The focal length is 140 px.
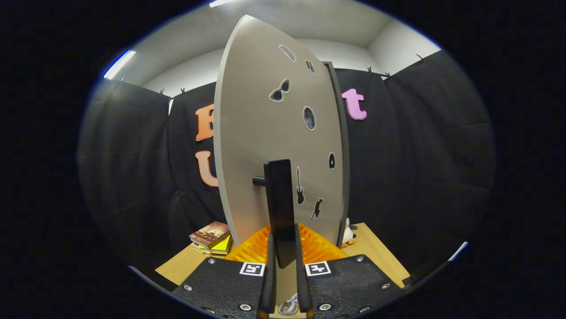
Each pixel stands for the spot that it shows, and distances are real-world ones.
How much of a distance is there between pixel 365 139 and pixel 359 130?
0.07 m

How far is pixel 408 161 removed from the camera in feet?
2.29

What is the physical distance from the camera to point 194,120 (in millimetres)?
928

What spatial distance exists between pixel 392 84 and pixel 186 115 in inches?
64.18

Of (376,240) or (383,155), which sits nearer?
(376,240)

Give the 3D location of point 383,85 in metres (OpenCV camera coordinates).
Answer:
(0.696, -0.663, 0.714)

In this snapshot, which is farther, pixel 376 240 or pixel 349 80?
pixel 349 80

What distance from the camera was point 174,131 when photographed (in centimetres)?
90.7

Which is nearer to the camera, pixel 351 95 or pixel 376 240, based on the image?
pixel 376 240

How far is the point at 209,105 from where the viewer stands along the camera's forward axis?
2.961 feet

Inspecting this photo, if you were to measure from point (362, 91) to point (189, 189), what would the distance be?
1530 mm

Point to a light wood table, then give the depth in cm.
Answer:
[376, 248], 49.3 cm

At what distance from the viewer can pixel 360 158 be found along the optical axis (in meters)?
0.80

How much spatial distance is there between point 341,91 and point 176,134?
50.73 inches

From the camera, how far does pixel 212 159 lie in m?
0.94

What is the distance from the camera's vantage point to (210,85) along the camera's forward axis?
896 mm

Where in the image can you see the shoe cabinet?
(273, 146)

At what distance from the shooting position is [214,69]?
0.98 metres

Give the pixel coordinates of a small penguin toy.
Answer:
(349, 234)

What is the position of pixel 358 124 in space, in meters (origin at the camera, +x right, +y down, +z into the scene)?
(0.436, -0.287, 0.777)
